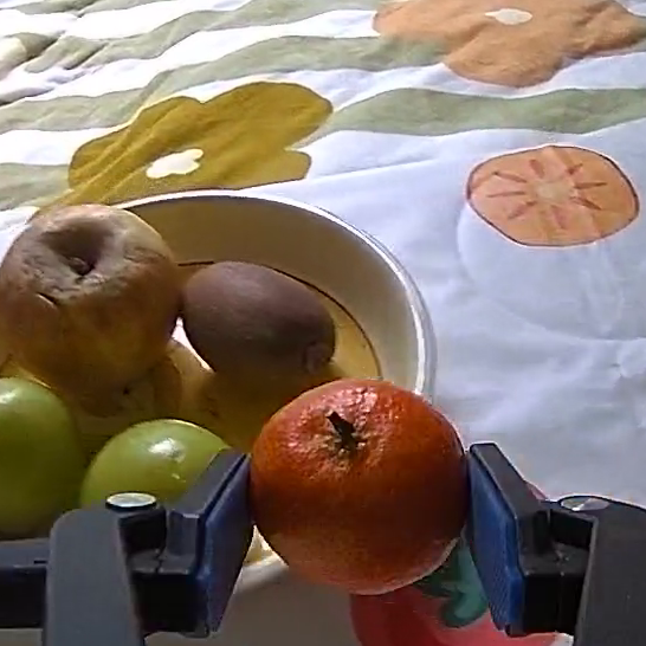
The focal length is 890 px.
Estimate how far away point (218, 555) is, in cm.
11.2
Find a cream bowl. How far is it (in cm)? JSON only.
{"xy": [405, 294], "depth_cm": 32.4}
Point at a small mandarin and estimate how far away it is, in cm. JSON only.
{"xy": [357, 485], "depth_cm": 13.3}
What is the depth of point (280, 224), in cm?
37.1
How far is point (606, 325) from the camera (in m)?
0.35
